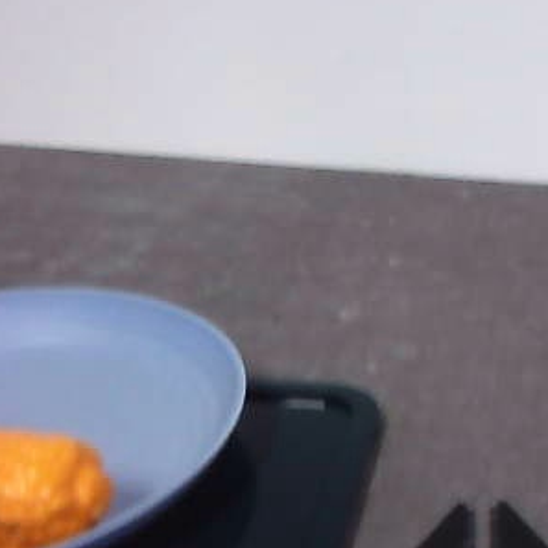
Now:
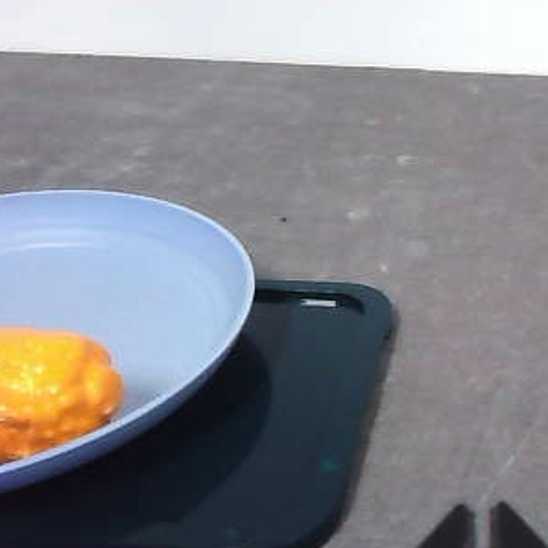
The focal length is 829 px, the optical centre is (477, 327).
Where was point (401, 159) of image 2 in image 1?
[392, 261]
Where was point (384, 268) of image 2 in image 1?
[372, 370]
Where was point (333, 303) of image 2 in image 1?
[320, 406]
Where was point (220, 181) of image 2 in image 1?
[215, 279]
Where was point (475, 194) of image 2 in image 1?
[462, 298]
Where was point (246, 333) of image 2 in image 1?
[236, 435]
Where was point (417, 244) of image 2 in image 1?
[406, 346]
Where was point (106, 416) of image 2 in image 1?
[93, 519]
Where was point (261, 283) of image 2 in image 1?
[252, 385]
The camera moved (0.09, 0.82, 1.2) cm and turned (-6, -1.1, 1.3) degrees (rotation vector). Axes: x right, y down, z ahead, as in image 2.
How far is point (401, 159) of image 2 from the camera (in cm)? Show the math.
Same point in image 1: (392, 261)
Lens distortion: small
With the camera's turn undone = (392, 261) rotated by (6, 1.1, -1.3) degrees = (405, 175)
Shift in y = 175 - 159 = 16 px
Pixels from centre = 175 - 327 = -152 px
Depth = (focal length * move down - pixels from centre * move ahead) / shift = (829 * 0.82 - (-152) * 1.2) / 16 = (679.78 - (-182.4)) / 16 = 862.18 / 16 = 53.9 cm
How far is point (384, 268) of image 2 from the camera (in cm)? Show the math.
Same point in image 1: (372, 370)
Lens distortion: small
With the camera's turn undone = (372, 370) rotated by (6, 1.1, -1.3) degrees = (388, 285)
Shift in y = 285 - 268 = 17 px
Pixels from centre = 285 - 327 = -42 px
Depth = (focal length * move down - pixels from centre * move ahead) / shift = (829 * 0.82 - (-42) * 1.2) / 17 = (679.78 - (-50.4)) / 17 = 730.18 / 17 = 43.0 cm
